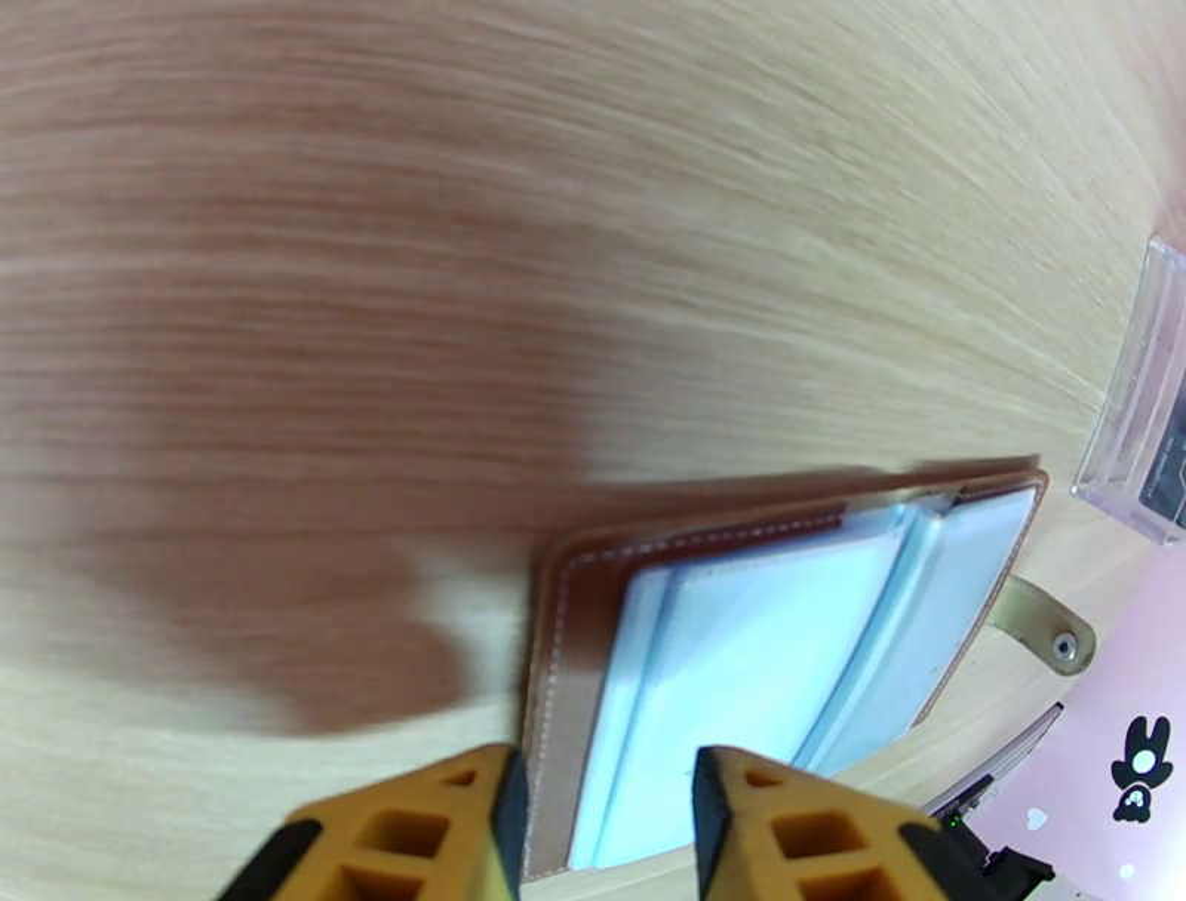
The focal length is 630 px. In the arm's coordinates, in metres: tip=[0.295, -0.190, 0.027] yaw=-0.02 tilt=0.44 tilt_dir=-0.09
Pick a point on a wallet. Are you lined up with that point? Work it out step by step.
Wallet: at (792, 630)
Going straight down, the gripper lands at: (579, 712)
Gap right in the picture ≈ 0.043 m
Gap up in the picture ≈ 0.005 m
Picture right, in the arm's axes = (cos(yaw), sin(yaw)) = (cos(-0.02), sin(-0.02)) = (1.000, -0.020)
Picture up, in the arm's axes = (-sin(yaw), cos(yaw)) = (0.020, 1.000)
Move = gap right · picture right + gap up · picture up = 0.043 · (1.000, -0.020) + 0.005 · (0.020, 1.000) = (0.043, 0.004) m
New position = tip + move = (0.295, -0.190) + (0.043, 0.004) = (0.338, -0.186) m
Distance to move = √(0.043² + 0.004²) = 0.043 m
Lined up (within 0.02 m)? 0.043 ≥ 0.02, so no
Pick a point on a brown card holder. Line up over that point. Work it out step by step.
Brown card holder: at (583, 574)
Going straight down, the gripper lands at: (579, 712)
Gap right in the picture ≈ 0.001 m
Gap up in the picture ≈ 0.029 m
Picture right, in the arm's axes = (cos(yaw), sin(yaw)) = (cos(-0.02), sin(-0.02)) = (1.000, -0.020)
Picture up, in the arm's axes = (-sin(yaw), cos(yaw)) = (0.020, 1.000)
Move = gap right · picture right + gap up · picture up = 0.001 · (1.000, -0.020) + 0.029 · (0.020, 1.000) = (0.002, 0.029) m
New position = tip + move = (0.295, -0.190) + (0.002, 0.029) = (0.297, -0.161) m
Distance to move = √(0.002² + 0.029²) = 0.029 m
Lined up to begin with (within 0.02 m)? 0.029 ≥ 0.02, so no
